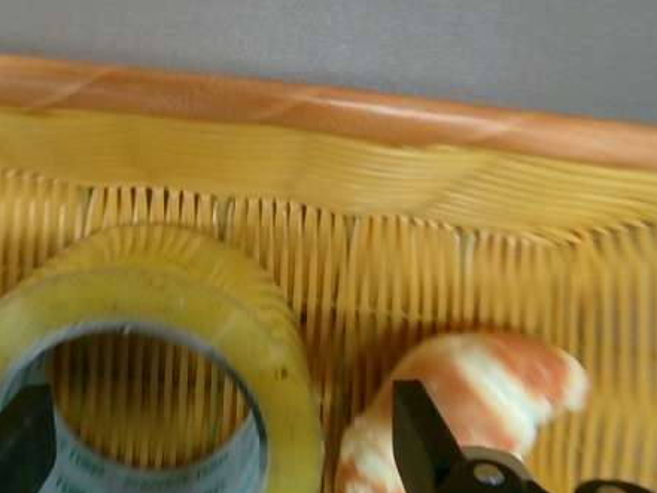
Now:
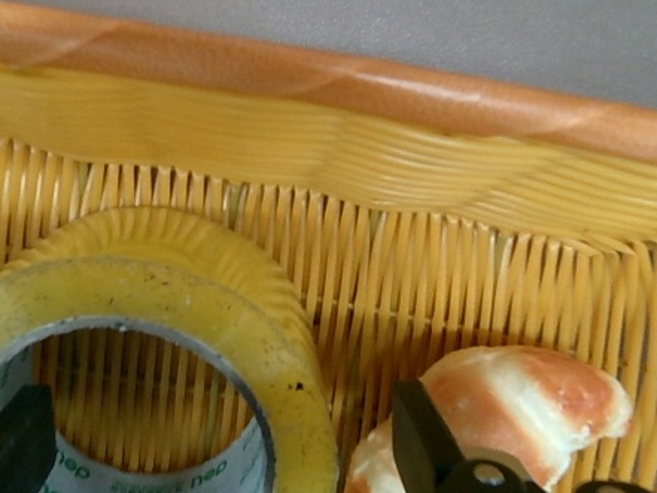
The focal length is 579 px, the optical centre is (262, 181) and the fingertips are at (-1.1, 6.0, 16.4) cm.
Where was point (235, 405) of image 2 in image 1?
[233, 400]
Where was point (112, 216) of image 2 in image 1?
[113, 234]
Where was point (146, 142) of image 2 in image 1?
[140, 166]
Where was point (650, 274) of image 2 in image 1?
[598, 261]
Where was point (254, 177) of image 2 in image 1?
[238, 193]
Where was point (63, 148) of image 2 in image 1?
[67, 175]
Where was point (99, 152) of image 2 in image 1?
[99, 177]
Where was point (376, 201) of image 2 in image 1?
[348, 208]
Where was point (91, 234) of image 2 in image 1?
[95, 251]
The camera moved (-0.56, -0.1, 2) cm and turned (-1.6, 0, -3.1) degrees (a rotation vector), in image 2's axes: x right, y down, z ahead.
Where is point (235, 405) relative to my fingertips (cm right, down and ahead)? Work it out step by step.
Same point in image 1: (233, 400)
Lens distortion: small
Without the rotation = (233, 400) rotated by (1.6, 0, 3.1) degrees = (222, 380)
Parallax in y = 380 − 405 = -25 px
Pixels from centre = 380 − 181 = 199 px
Depth = (focal length × move down − pixels from centre × move ahead) / parallax = (579 × (-0.1) − 199 × 2) / (-25) = (-57.9 − 398) / (-25) = -455.9 / (-25) = 18.2 cm
Right of the camera = (x − centre x) × depth / focal length = (235 − 262) × 18.2 / 579 = -0.8 cm
Down from the camera = (y − centre y) × depth / focal length = (405 − 181) × 18.2 / 579 = 7.0 cm
From the fingertips = (right, down, depth) − fingertips = (-0.8, 7.0, 18.2) − (-1.1, 6.0, 16.4) = (0.3, 1.0, 1.8) cm
Would closing now pinch that exact spot? no
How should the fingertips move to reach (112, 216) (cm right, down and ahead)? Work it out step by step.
Same point in image 1: (113, 234)
Lens distortion: small
Without the rotation = (113, 234) rotated by (1.6, 0, 3.1) degrees = (111, 210)
Parallax in y = 210 − 216 = -6 px, too small to triangulate
Estimated depth ≈ 16.0 cm
Right of the camera = (x − centre x) × depth / focal length = (112 − 262) × 16.0 / 579 = -4.1 cm
Down from the camera = (y − centre y) × depth / focal length = (216 − 181) × 16.0 / 579 = 1.0 cm
From the fingertips = (right, down, depth) − fingertips = (-4.1, 1.0, 16.0) − (-1.1, 6.0, 16.4) = (-3.0, -5.0, -0.4) cm
Would closing now pinch that exact spot? no
